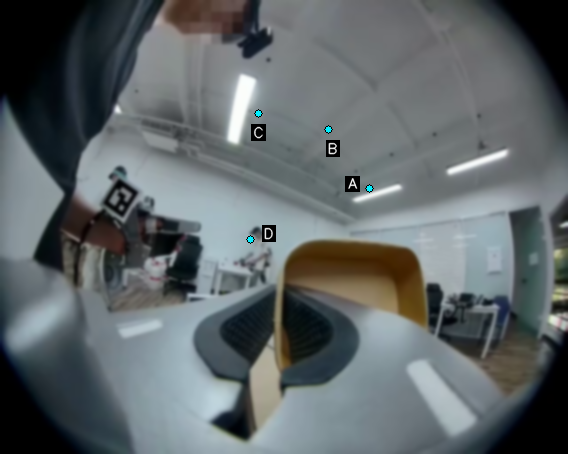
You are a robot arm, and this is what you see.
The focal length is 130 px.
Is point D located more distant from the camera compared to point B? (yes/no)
yes
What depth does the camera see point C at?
7.2 ft
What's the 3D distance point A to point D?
12.9 ft
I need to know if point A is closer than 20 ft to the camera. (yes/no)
yes
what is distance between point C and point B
4.9 ft
